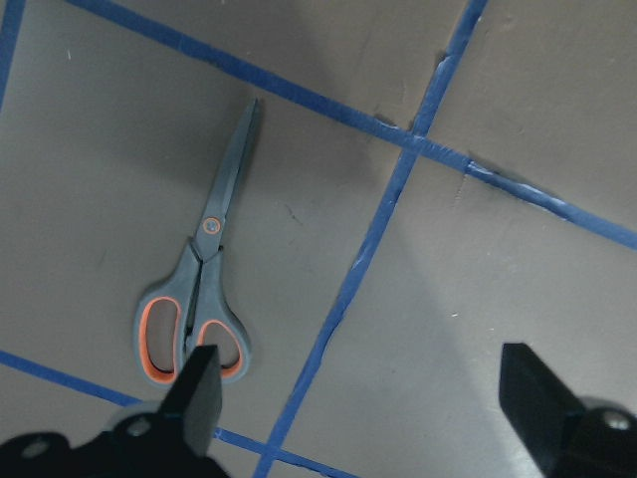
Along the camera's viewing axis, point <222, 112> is 27 centimetres out.
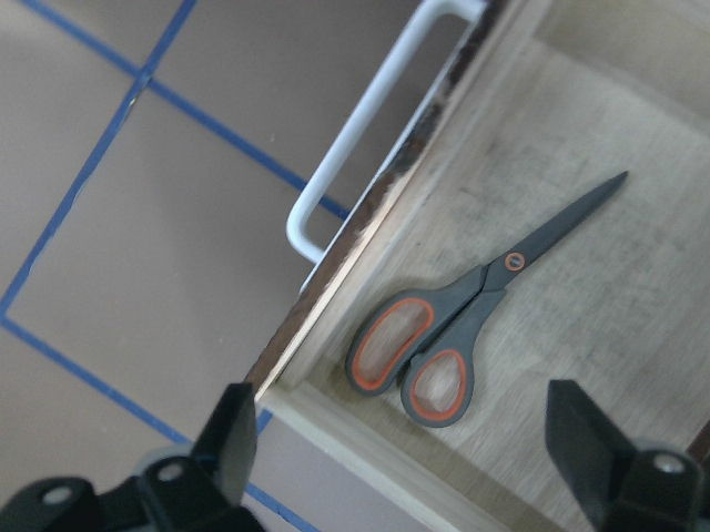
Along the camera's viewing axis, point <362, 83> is 38 centimetres out.
